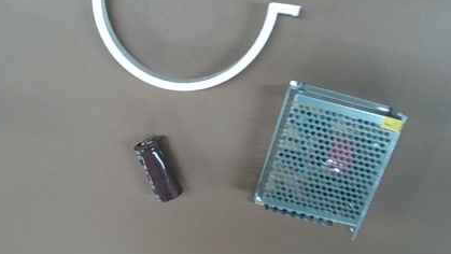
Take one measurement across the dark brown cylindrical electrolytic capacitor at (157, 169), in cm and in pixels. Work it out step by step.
Actual span ~ 6.6 cm
Edges: (147, 139), (169, 201)
Span in the image = sqrt((169 - 147)**2 + (201 - 139)**2) = 66 px
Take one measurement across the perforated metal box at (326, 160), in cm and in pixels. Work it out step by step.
Actual span ~ 12.5 cm
Edges: (307, 219), (349, 96)
Span in the image = sqrt((349 - 307)**2 + (219 - 96)**2) = 130 px
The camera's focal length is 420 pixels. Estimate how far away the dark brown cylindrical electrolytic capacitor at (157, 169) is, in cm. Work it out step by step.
Distance = focal length * actual span / span in the image = 420 * 6.6 / 66 = 42.0 cm
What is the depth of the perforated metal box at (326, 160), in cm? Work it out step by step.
Distance = focal length * actual span / span in the image = 420 * 12.5 / 130 = 40.4 cm
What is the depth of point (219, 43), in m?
0.39
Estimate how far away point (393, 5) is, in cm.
37.0
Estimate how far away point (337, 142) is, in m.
0.38
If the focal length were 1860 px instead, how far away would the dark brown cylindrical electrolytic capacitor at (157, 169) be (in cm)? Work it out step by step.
Distance = focal length * actual span / span in the image = 1860 * 6.6 / 66 = 186.0 cm
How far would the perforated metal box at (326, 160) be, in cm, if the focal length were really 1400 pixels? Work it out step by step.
Distance = focal length * actual span / span in the image = 1400 * 12.5 / 130 = 134.6 cm
